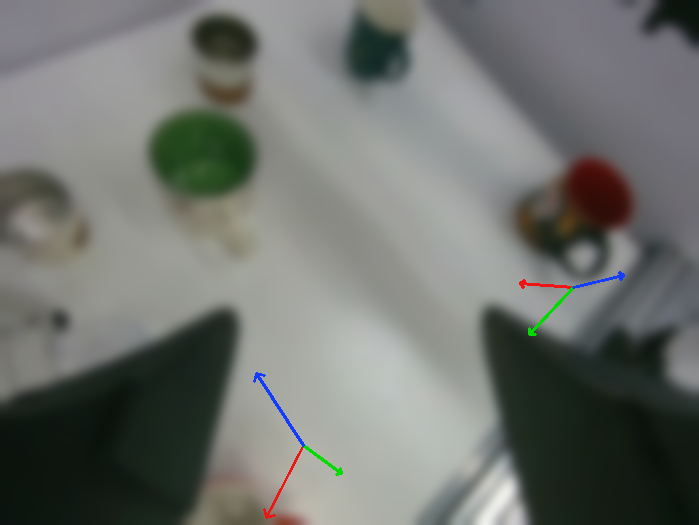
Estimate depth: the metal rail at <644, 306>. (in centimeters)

Approx. 66.0 cm.

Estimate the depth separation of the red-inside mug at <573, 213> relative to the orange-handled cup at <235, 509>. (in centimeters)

Approx. 18.2 cm.

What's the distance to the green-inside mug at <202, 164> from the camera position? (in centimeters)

Approx. 49.8 cm.

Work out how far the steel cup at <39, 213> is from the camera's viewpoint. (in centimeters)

Approx. 42.3 cm.

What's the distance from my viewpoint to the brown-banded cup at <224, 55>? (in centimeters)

Approx. 54.9 cm.

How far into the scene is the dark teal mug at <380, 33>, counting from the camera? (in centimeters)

Approx. 54.8 cm.

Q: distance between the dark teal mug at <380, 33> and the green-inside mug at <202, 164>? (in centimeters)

Approx. 28.3 cm.

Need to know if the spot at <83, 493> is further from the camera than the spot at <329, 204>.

No.

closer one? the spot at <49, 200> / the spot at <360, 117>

The spot at <49, 200>.

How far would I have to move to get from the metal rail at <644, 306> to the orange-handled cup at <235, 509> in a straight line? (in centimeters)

Approx. 64.6 cm.

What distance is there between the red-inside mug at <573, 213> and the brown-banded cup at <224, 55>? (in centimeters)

Approx. 49.4 cm.

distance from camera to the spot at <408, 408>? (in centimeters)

Approx. 51.1 cm.

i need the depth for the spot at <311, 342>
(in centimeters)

Approx. 50.4 cm.

